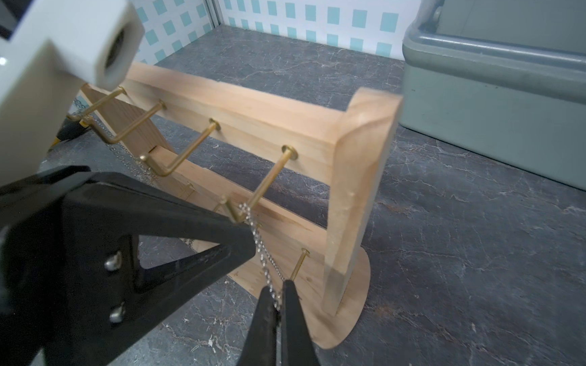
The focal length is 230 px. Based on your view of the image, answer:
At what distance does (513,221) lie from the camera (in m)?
0.239

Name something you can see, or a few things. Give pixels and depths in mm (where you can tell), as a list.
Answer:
- gold hook (268,180): 78 mm
- necklace (262,256)

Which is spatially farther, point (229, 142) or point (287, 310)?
point (229, 142)

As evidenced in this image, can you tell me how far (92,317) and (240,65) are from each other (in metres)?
0.506

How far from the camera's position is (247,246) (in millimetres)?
123

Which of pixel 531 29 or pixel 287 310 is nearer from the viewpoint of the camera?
pixel 287 310

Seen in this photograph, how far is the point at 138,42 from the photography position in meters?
0.088

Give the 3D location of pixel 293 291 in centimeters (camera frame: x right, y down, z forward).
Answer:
(0.0, 3.9, 8.9)

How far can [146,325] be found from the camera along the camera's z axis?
0.096 metres

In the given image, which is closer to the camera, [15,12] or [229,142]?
[15,12]

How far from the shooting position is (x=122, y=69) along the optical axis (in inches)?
3.37

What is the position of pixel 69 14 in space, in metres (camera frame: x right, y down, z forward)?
(-0.070, -0.049, 0.064)

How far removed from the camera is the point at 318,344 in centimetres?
19.0

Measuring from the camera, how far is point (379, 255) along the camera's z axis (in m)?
0.233

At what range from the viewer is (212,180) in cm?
19.0

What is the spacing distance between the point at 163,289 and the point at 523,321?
26.2 centimetres

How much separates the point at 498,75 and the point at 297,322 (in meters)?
0.258

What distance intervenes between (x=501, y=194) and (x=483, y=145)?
52 mm
